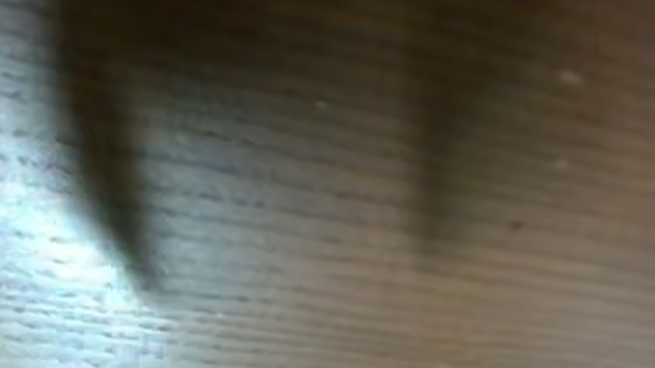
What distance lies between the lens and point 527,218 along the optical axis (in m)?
0.118

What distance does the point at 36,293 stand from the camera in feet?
0.324

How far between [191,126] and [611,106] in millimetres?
77

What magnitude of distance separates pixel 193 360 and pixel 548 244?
8.0 centimetres

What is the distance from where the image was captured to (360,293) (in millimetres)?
117

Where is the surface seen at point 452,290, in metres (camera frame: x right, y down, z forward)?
(0.027, 0.023, 0.123)

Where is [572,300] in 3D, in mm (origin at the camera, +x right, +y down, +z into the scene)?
(57, 28, 133)

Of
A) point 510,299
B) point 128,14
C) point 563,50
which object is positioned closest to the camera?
point 128,14

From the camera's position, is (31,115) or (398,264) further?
(398,264)

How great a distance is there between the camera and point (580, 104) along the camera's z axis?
108 millimetres

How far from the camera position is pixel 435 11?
0.093m

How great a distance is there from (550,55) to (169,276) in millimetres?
79

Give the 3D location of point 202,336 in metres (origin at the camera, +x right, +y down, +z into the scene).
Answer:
(-0.027, 0.032, 0.113)

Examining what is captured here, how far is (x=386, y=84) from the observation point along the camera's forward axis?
96 mm

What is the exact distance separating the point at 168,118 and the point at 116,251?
2.8cm

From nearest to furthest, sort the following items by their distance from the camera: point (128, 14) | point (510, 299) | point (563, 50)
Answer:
point (128, 14) → point (563, 50) → point (510, 299)

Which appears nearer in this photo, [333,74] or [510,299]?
[333,74]

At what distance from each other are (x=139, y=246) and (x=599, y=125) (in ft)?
0.293

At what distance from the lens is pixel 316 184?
0.335ft

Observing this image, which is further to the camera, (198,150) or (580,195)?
(580,195)

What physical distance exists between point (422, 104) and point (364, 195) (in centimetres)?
1.9

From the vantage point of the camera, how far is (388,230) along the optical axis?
111 millimetres

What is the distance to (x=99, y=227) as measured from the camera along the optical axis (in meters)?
0.096
